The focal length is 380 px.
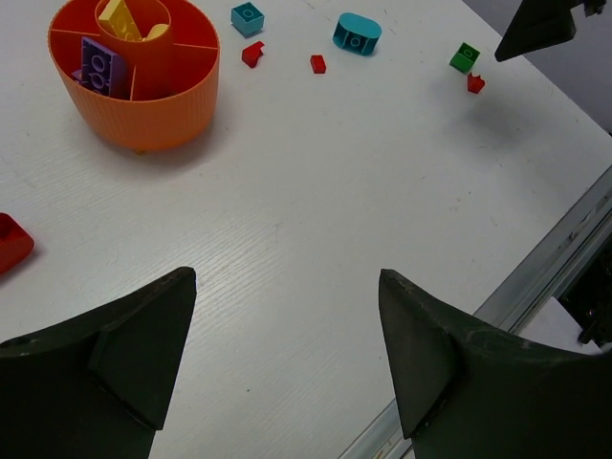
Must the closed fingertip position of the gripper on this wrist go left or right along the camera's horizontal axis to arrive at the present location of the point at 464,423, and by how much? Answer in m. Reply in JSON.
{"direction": "right", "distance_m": 0.037}

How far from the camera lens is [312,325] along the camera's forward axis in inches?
14.72

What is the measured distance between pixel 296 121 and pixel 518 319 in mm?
350

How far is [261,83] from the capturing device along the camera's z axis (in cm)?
48.1

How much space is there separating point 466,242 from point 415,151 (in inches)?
5.29

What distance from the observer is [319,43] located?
534 millimetres

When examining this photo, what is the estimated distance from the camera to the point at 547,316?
0.432 meters

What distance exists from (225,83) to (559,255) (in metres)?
0.478

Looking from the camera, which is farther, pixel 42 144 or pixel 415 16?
pixel 415 16

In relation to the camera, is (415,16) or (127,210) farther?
(415,16)

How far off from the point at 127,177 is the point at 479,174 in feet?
1.434

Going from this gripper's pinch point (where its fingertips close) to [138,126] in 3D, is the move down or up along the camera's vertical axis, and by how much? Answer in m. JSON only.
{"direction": "up", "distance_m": 0.115}

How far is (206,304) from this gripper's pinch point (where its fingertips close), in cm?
23.2

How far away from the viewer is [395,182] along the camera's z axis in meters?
0.466

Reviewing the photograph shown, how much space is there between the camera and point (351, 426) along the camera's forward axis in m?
0.345

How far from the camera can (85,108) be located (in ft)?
1.108

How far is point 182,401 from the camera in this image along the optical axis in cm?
32.4

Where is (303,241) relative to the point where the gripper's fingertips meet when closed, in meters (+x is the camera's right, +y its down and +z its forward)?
(0.010, -0.008, 0.258)

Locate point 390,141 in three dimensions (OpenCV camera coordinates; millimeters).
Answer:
(120, -120, 491)

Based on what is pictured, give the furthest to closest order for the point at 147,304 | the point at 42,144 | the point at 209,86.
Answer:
the point at 42,144 > the point at 209,86 > the point at 147,304

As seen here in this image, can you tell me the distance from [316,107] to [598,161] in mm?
443

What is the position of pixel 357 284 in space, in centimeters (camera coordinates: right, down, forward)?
(6.2, 5.5, 40.2)

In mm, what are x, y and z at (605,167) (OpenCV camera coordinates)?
(466, -99, 563)

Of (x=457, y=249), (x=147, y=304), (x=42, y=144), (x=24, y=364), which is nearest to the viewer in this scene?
(x=24, y=364)

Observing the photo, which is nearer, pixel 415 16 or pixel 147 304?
pixel 147 304

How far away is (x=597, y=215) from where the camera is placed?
52.0cm

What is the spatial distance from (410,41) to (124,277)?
1.744 ft
